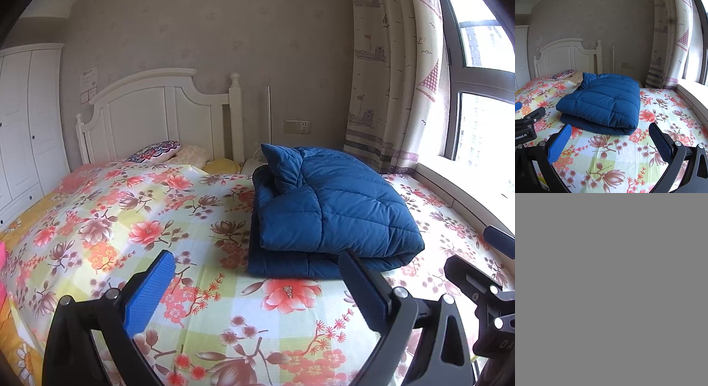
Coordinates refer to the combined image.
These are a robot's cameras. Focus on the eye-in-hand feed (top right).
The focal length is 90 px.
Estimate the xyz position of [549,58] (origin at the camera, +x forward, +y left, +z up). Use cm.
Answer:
(126.2, 109.2, 67.4)

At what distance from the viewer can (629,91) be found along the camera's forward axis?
268 mm

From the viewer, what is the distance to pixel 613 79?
1.108 feet

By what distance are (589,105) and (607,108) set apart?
43mm

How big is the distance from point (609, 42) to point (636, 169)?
4.206 ft

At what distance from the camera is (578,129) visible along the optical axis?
0.25 m

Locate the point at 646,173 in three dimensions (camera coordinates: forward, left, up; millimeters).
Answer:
(130, -71, -156)

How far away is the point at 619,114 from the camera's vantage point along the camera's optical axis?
20.2 centimetres

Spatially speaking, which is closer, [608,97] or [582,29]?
[608,97]

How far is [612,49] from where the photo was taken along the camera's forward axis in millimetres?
1119

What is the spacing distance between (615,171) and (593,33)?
54.97 inches

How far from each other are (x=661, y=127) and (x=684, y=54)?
0.50 metres

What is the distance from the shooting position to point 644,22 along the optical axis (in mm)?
874

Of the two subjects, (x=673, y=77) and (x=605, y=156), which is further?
(x=673, y=77)

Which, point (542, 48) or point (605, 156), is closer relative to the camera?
point (605, 156)

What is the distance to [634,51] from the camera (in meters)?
1.09

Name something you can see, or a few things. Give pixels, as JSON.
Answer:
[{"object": "patterned curtain", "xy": [670, 51]}]

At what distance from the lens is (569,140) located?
0.21m
